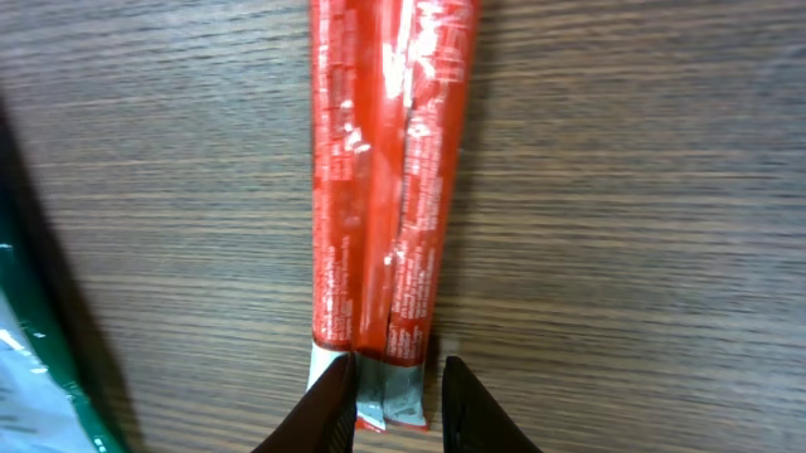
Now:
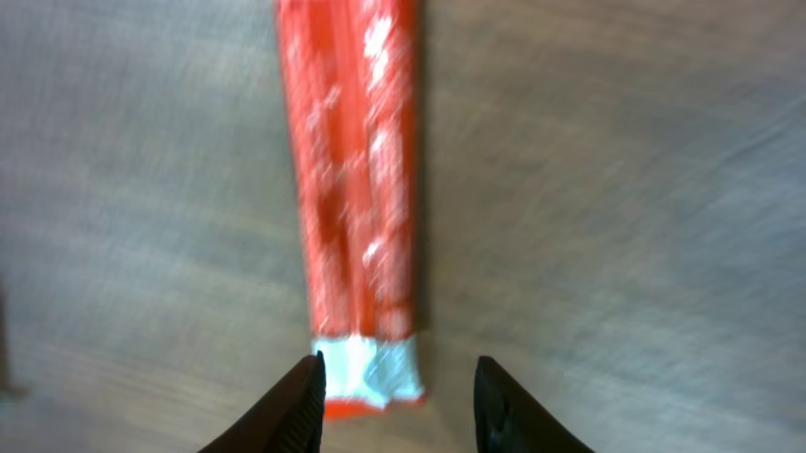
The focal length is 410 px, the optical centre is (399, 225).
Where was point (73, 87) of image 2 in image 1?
[137, 115]
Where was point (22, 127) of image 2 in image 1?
[99, 175]
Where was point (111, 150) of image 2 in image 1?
[187, 175]
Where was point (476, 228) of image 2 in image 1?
[662, 154]
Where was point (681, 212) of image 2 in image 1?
out of view
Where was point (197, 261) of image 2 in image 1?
[302, 282]
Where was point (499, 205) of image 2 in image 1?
[692, 112]
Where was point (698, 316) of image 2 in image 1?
out of view
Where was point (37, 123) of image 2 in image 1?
[112, 167]
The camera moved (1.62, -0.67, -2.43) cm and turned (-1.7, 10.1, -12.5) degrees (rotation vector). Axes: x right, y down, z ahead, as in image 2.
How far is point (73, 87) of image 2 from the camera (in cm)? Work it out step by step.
Match in image 1: (137, 115)
Lens distortion: small
Corrected for the turn = (137, 115) rotated by (1.7, -10.1, 12.5) degrees = (56, 14)
Shift in y = 14 - 87 = -73 px
Pixels from centre = 14 - 225 = -211 px
Depth = (focal length · move down - pixels from centre · move ahead) / shift = (410 · (-0.67) - (-211) · (-2.43)) / (-73) = (-274.7 - 512.73) / (-73) = -787.43 / (-73) = 10.8 cm
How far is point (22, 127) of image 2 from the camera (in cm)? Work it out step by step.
Match in image 1: (99, 175)
Lens distortion: small
Corrected for the turn = (99, 175) rotated by (1.7, -10.1, 12.5) degrees = (-8, 70)
Shift in y = 70 - 127 = -57 px
Pixels from centre = 70 - 225 = -155 px
Depth = (focal length · move down - pixels from centre · move ahead) / shift = (410 · (-0.67) - (-155) · (-2.43)) / (-57) = (-274.7 - 376.65) / (-57) = -651.35 / (-57) = 11.4 cm
